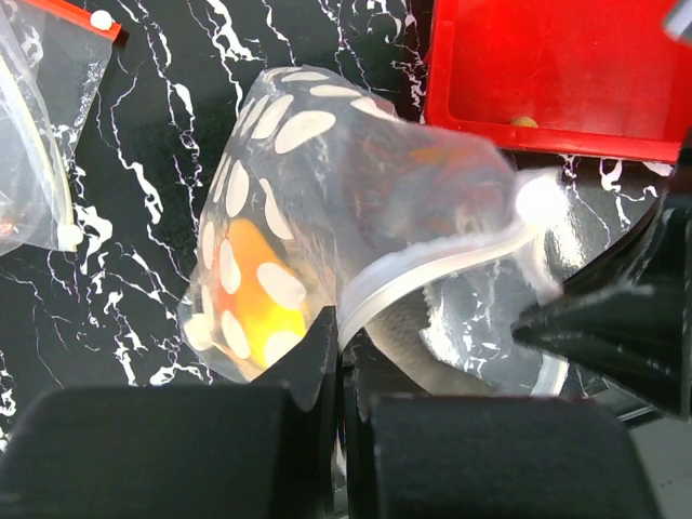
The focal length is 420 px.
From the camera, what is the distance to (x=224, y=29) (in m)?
0.339

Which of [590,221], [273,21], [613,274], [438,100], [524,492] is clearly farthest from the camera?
[590,221]

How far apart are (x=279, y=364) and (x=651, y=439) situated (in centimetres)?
43.2

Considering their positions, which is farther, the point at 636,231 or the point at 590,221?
the point at 590,221

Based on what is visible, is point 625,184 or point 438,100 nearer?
point 438,100

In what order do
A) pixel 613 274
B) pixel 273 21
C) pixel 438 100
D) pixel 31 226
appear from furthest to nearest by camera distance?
pixel 273 21
pixel 31 226
pixel 438 100
pixel 613 274

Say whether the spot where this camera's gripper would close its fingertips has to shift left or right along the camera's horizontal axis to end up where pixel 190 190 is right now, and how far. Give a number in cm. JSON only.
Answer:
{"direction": "left", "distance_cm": 12.8}

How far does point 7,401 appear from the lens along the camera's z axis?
1.170ft

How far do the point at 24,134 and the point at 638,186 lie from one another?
0.502 metres

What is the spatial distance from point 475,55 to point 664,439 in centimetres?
38.0

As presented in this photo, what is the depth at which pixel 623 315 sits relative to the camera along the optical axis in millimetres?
165

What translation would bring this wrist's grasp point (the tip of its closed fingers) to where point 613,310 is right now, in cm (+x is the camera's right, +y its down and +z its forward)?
(10.8, 0.0, 1.8)

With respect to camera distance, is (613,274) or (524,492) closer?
(524,492)

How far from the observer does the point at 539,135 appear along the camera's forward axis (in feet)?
0.907

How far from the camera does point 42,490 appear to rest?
0.029 meters

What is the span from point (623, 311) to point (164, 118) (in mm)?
343

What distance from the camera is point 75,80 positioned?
33.4 cm

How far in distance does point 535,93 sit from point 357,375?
347mm

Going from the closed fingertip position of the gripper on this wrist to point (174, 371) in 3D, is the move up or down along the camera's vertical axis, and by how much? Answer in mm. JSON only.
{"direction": "down", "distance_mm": 73}

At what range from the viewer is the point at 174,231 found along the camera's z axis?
1.150 feet

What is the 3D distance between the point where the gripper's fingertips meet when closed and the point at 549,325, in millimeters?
104

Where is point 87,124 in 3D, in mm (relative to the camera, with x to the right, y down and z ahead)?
(-213, -114, 342)

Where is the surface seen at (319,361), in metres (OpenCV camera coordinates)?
(-0.006, 0.022, 0.095)

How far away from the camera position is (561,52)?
13.70 inches

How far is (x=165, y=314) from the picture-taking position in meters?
0.356

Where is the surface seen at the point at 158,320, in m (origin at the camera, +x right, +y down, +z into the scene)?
(-0.161, 0.048, 0.356)

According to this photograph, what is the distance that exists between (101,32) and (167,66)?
5.4cm
